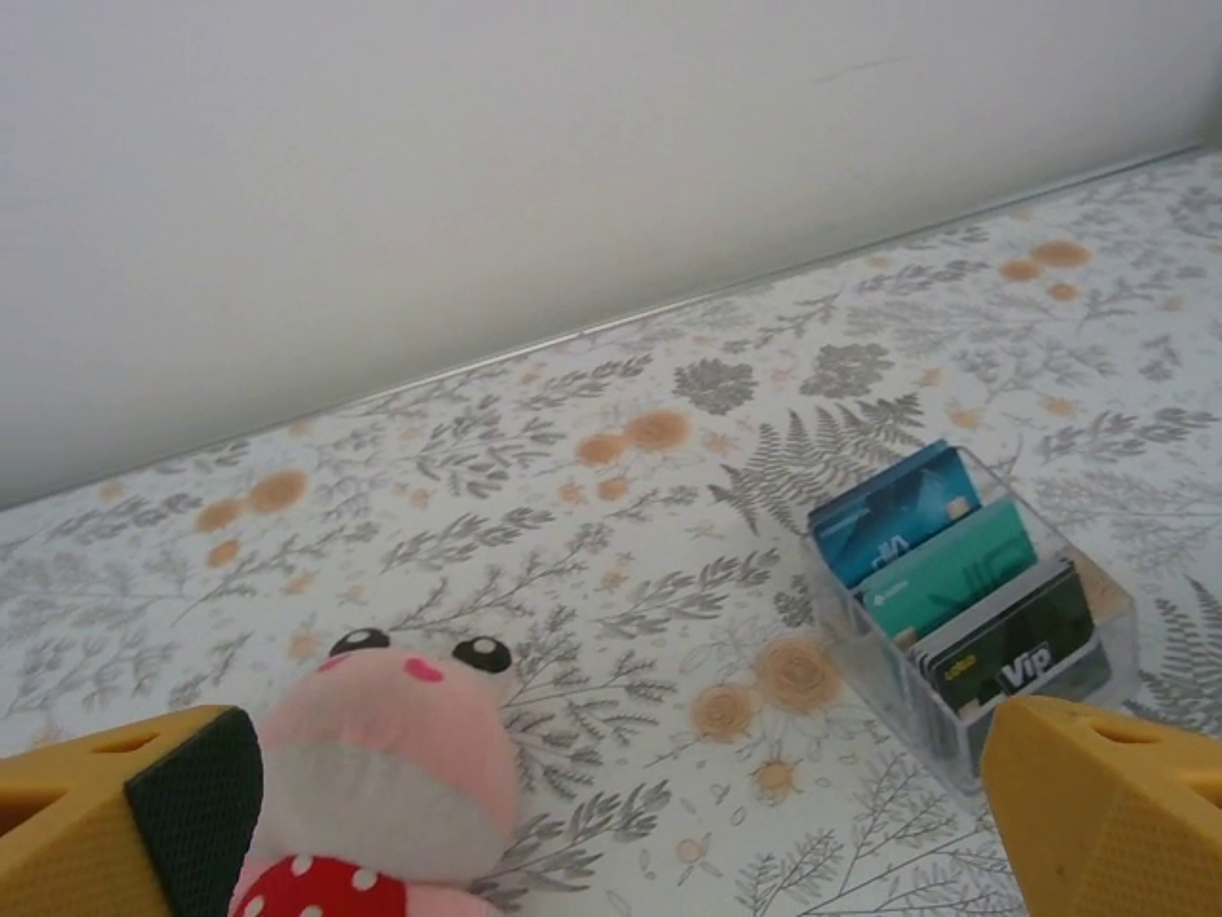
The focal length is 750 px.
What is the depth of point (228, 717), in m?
0.088
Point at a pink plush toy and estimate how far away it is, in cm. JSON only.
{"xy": [388, 812], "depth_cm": 27.3}
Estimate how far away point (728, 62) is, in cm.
55.0
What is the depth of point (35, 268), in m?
0.504
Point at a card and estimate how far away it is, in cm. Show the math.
Position in the image: (923, 495)
Edge pixels: (874, 477), (915, 547)
Size in the image = √((915 - 874)² + (547 - 477)²) = 81 px
Real size ≈ 3.7 cm
Depth = focal length · real size / size in the image = 750 · 3.7 / 81 = 34.3 cm
